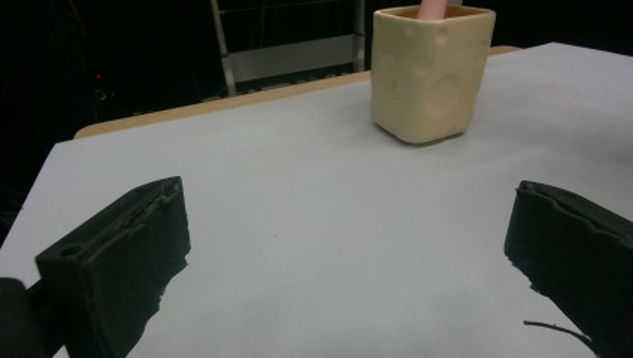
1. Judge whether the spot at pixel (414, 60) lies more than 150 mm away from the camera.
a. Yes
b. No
a.
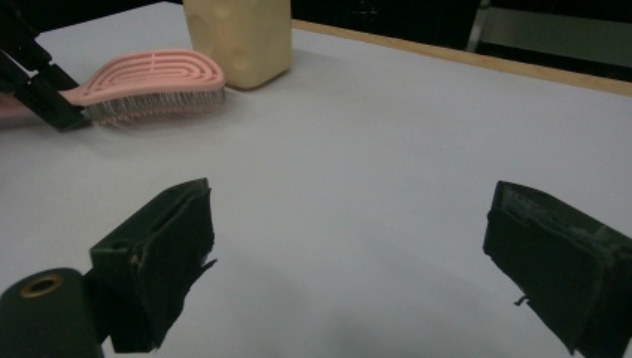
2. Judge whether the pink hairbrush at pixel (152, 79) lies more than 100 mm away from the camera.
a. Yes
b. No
a.
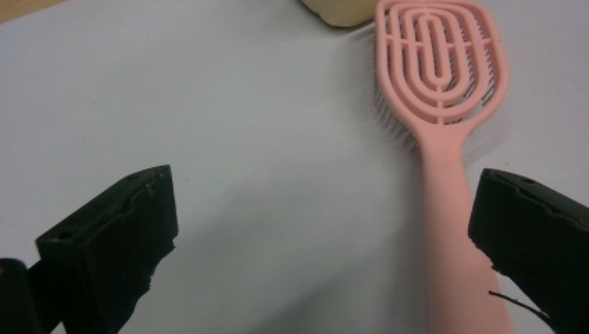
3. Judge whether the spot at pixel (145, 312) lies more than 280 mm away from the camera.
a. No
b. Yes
a.
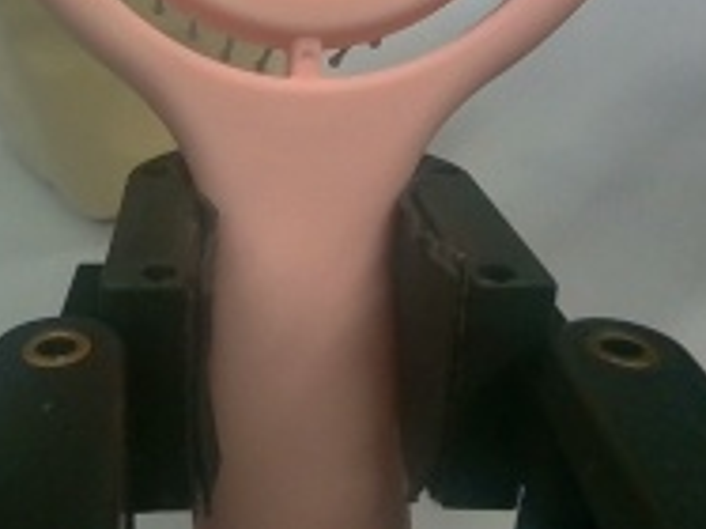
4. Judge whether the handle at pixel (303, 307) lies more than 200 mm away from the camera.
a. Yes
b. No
b.
